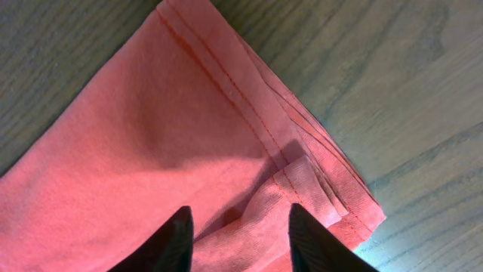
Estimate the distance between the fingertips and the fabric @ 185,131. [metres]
0.051 metres
